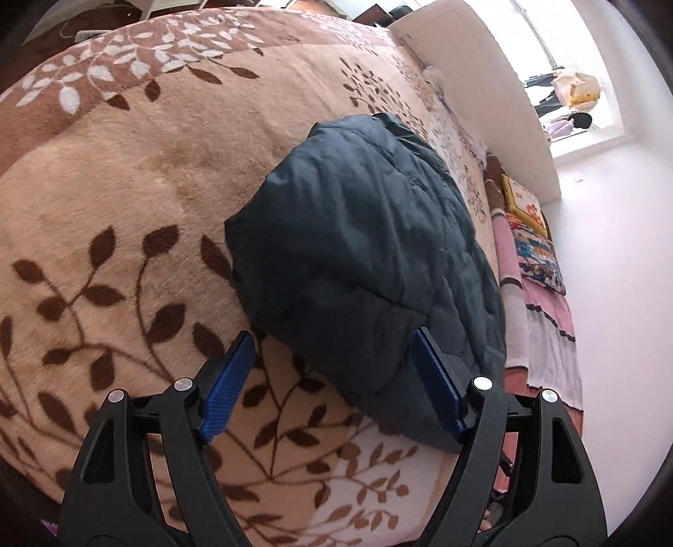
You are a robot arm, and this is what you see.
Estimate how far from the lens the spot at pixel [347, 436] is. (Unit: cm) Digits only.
18.7
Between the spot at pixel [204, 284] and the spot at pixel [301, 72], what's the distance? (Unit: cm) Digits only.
30.2
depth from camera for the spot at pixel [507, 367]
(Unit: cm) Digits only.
58.2
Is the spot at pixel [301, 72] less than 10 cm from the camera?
No
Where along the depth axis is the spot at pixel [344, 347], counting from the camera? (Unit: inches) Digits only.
5.7
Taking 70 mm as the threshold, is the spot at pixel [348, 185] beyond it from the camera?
Yes
